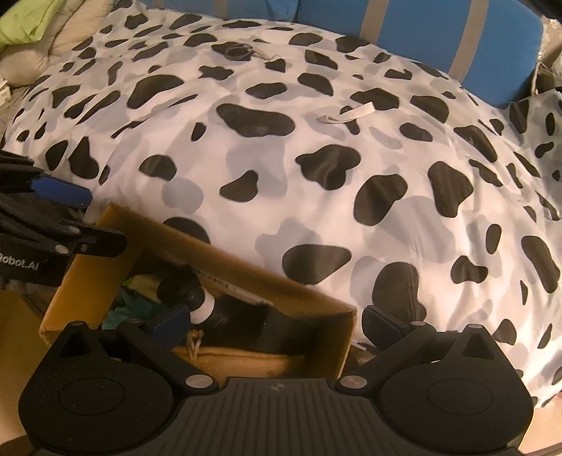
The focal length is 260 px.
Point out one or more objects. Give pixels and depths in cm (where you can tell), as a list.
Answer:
- cow-print duvet [316, 158]: 28.0 cm
- open cardboard box [246, 260]

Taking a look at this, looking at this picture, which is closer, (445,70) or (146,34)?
(445,70)

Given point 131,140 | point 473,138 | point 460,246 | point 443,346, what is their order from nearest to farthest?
point 443,346, point 460,246, point 131,140, point 473,138

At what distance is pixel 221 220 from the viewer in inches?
10.29

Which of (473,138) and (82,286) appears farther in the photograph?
(473,138)

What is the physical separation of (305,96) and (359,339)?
0.335 metres

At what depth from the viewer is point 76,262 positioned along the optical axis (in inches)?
8.02

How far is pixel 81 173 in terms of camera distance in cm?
28.8

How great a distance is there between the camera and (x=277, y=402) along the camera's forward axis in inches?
1.99

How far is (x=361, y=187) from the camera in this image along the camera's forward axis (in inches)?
10.36

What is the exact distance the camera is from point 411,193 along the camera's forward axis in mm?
265

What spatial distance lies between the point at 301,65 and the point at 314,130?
0.642ft

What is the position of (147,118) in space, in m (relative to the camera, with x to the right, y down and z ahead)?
(-0.164, -0.159, 0.279)

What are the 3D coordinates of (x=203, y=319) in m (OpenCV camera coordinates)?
(-0.076, 0.079, 0.258)

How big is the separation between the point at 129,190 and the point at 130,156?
4.2cm

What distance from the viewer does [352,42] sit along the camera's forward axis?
45.3 centimetres

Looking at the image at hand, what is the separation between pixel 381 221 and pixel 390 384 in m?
0.221

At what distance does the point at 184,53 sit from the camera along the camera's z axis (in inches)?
15.13
